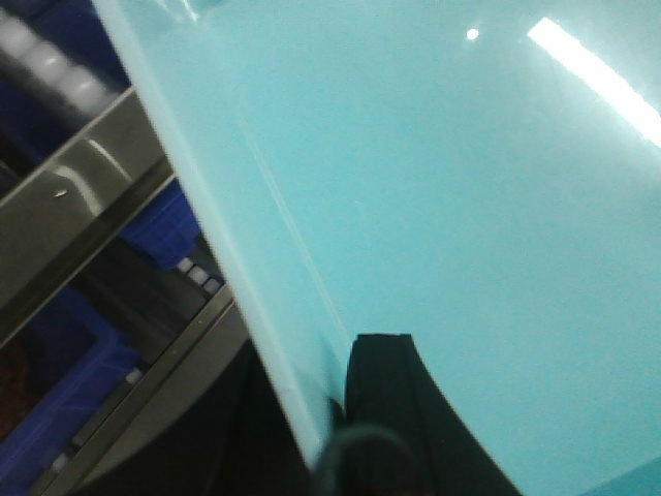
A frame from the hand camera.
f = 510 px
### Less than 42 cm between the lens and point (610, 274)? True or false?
true

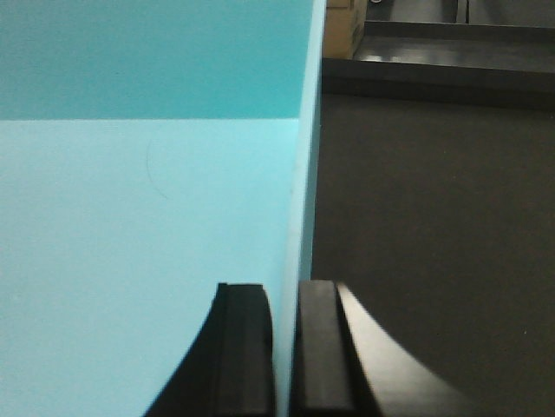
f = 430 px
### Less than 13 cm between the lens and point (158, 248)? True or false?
false

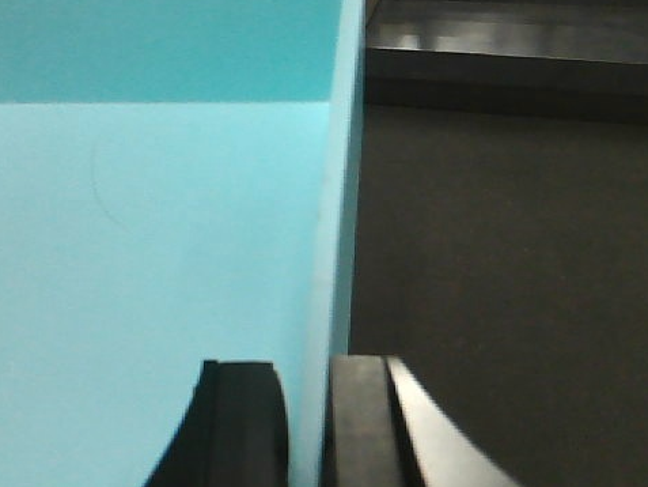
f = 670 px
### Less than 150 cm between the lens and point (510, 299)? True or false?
true

